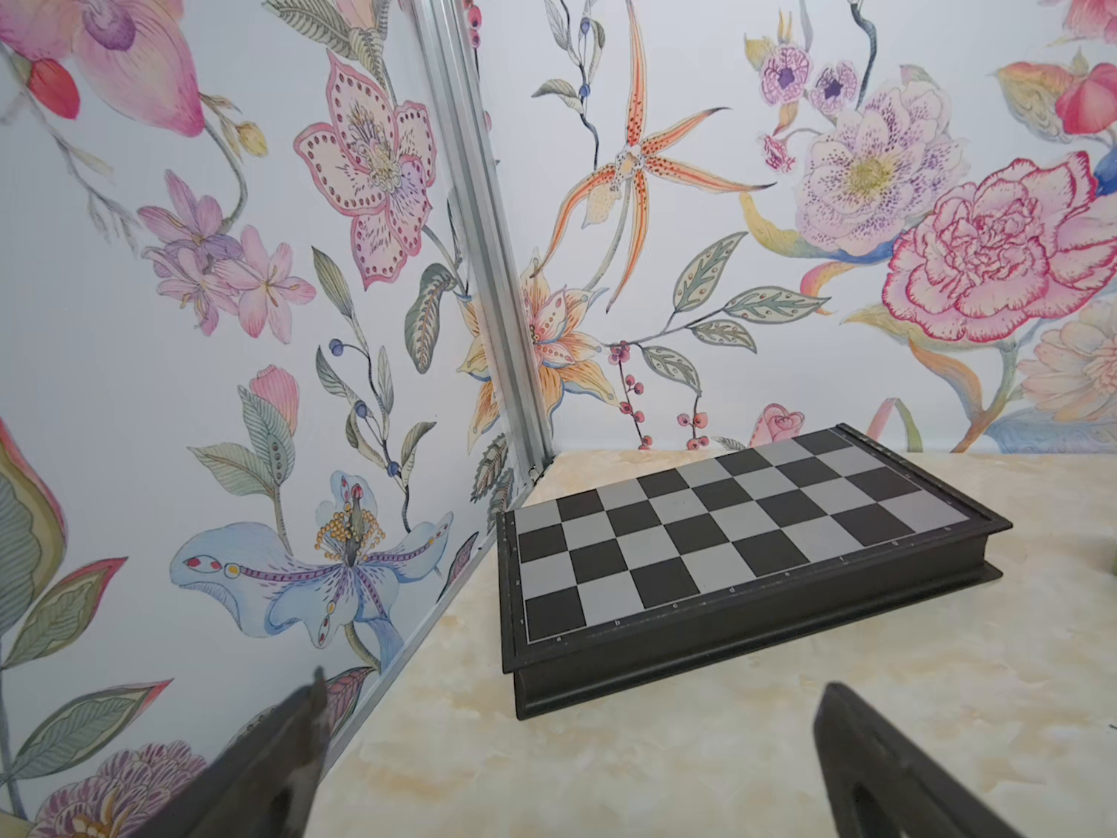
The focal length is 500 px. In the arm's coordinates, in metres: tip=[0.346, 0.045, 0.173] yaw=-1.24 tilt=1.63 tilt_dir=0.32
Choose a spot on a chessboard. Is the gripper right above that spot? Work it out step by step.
Chessboard: at (715, 538)
Where the gripper would land: below the image
Offset right in the image ≈ 0.077 m
Offset up in the image ≈ 0.221 m
Image right, in the arm's axes = (cos(yaw), sin(yaw)) = (cos(-1.24), sin(-1.24)) = (0.325, -0.946)
Image up, in the arm's axes = (-sin(yaw), cos(yaw)) = (0.946, 0.325)
Move = offset right * image right + offset up * image up = 0.077 * (0.325, -0.946) + 0.221 * (0.946, 0.325) = (0.234, -0.001) m
Goal = tip + move = (0.346, 0.045) + (0.234, -0.001) = (0.580, 0.044) m
Distance to move = sqrt(0.234^2 + (-0.001)^2) = 0.234 m
Lined up (within 0.02 m)? 0.234 >= 0.02, so no
